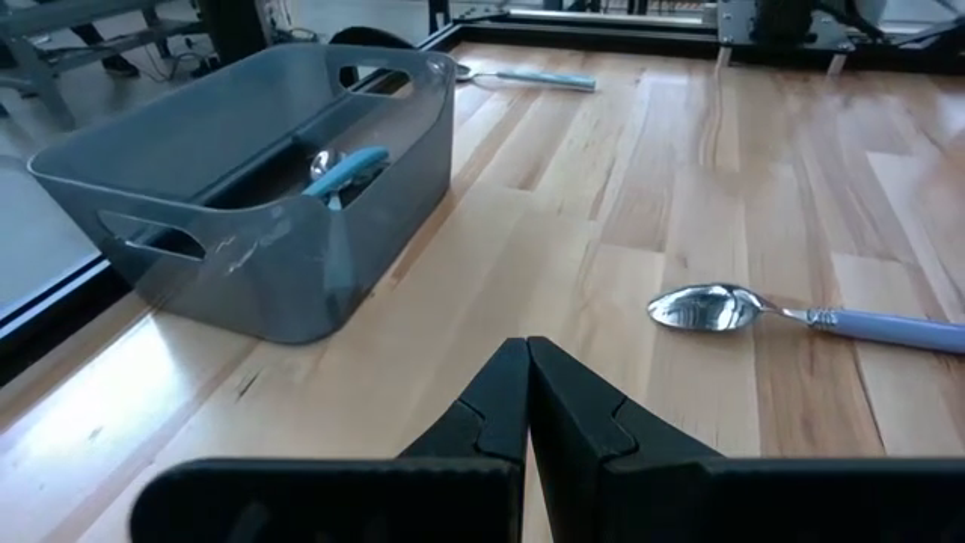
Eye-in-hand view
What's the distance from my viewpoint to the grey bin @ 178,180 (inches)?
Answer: Roughly 11.6in.
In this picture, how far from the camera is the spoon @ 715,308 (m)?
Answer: Roughly 0.235m.
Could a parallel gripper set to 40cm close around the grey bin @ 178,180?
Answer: Yes.
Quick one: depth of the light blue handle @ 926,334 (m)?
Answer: Roughly 0.217m.
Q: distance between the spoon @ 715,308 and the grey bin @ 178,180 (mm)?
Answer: Roughly 312mm.
